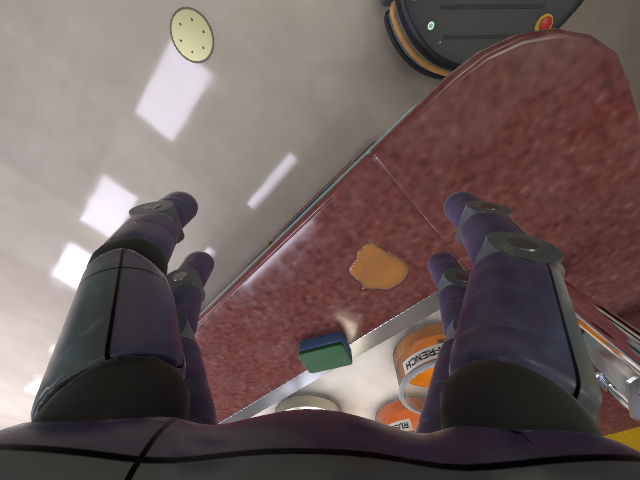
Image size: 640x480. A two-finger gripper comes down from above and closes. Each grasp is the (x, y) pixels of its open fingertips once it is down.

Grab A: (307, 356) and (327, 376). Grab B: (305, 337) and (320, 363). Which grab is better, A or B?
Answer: B

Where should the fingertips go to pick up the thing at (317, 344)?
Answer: [[325, 332], [353, 352]]

